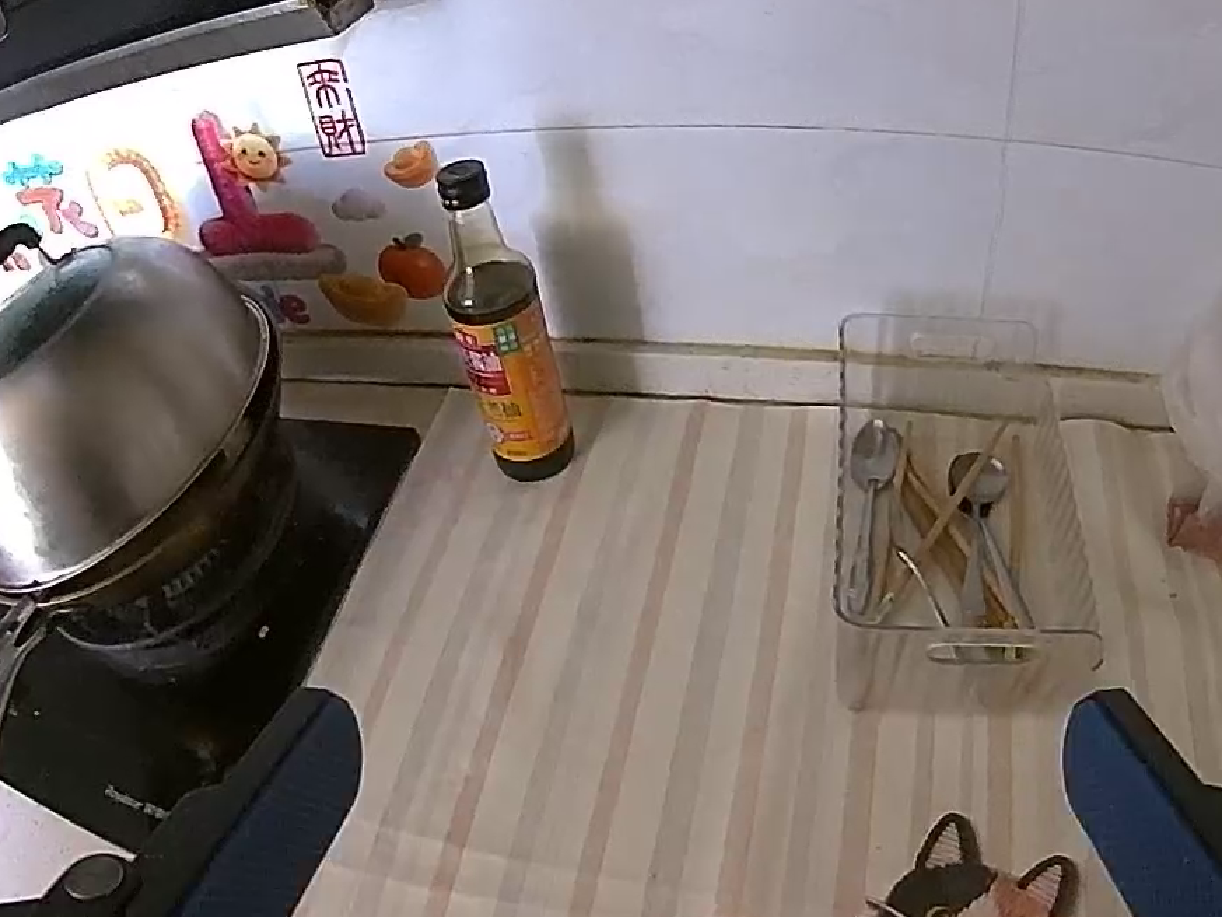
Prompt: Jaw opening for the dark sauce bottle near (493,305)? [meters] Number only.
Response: 0.058

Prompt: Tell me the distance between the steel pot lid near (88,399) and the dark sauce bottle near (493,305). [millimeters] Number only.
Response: 260

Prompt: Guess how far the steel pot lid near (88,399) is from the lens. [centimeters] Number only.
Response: 40.3

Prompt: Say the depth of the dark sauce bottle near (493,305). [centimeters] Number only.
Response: 51.9

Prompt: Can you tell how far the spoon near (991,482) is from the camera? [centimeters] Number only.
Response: 59.5

